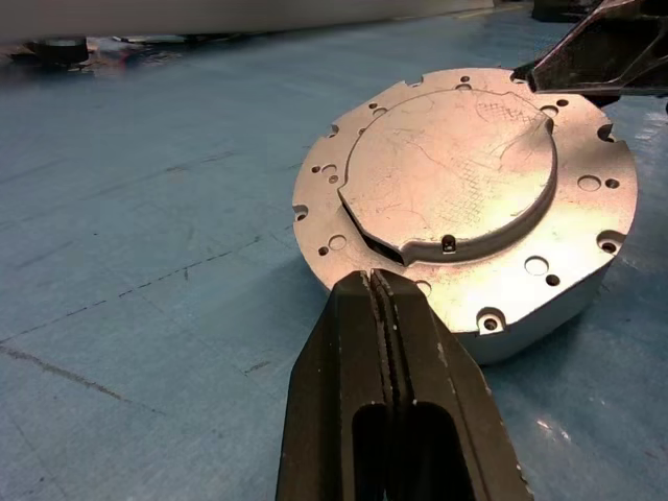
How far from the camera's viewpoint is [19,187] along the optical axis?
208 millimetres

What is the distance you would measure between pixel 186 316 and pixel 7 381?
0.050 meters

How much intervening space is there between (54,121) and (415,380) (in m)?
0.335

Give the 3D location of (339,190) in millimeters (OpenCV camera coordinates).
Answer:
(1, -20, 130)

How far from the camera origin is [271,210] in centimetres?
19.1

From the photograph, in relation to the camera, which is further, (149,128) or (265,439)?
(149,128)

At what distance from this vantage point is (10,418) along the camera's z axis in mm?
104

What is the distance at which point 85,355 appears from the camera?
0.395ft

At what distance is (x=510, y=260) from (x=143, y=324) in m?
0.112

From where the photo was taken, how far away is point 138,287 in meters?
0.146

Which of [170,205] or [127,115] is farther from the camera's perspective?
[127,115]

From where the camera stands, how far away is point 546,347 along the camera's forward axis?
126 mm

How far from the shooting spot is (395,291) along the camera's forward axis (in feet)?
0.271

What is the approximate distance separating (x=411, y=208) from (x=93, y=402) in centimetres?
10.1

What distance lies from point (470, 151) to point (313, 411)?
0.095 metres

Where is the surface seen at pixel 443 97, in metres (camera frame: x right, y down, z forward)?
(0.037, -0.054, 0.142)

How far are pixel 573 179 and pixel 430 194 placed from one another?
0.133 feet

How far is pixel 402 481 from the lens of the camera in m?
0.065

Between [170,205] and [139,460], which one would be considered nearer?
[139,460]

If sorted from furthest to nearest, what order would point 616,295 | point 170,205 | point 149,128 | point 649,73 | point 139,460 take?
point 149,128, point 170,205, point 616,295, point 649,73, point 139,460

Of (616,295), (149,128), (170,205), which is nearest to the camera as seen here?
(616,295)

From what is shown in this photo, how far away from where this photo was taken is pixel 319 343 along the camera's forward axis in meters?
0.073

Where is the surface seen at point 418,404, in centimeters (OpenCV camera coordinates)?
(1.2, 2.2, 5.9)
